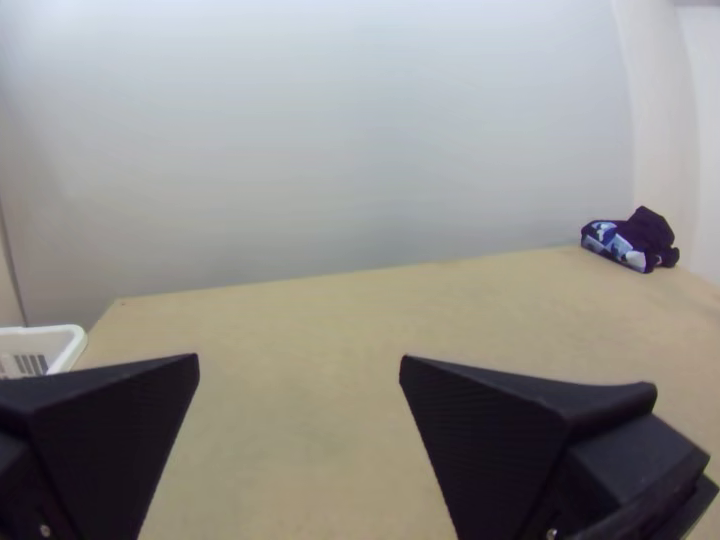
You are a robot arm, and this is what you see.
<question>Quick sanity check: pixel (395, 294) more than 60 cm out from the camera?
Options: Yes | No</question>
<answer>No</answer>
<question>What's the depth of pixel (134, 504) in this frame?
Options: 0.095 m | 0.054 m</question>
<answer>0.054 m</answer>
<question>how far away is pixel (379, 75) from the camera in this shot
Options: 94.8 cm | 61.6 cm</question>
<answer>61.6 cm</answer>
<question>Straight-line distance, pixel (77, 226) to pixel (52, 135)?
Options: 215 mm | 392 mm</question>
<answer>215 mm</answer>
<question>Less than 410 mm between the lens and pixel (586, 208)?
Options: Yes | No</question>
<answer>No</answer>
